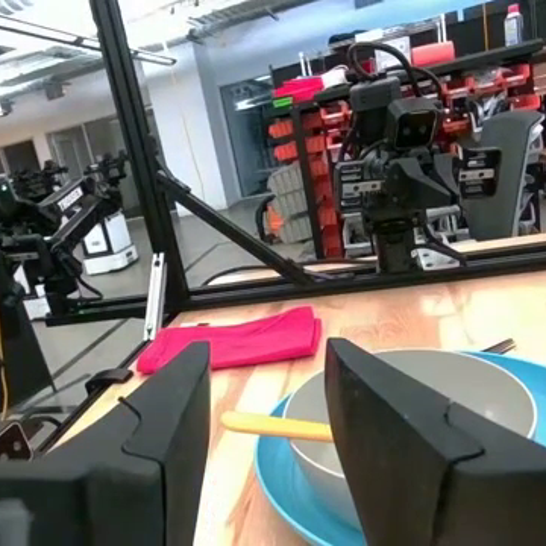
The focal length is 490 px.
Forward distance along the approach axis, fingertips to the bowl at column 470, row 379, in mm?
about 224 millimetres
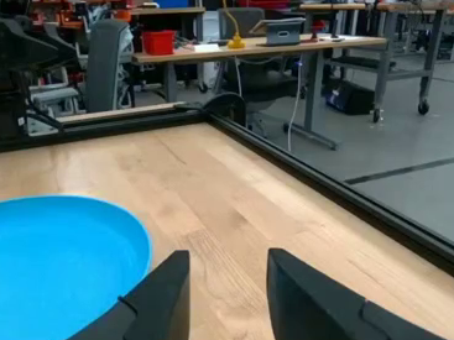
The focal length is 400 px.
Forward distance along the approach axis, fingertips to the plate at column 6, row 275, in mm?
about 214 millimetres
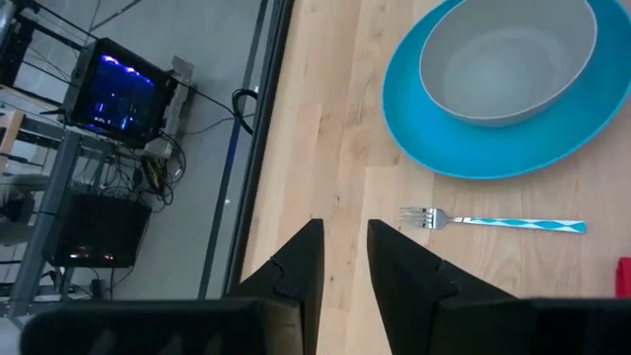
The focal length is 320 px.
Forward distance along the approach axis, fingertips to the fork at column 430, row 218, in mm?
about 245 millimetres
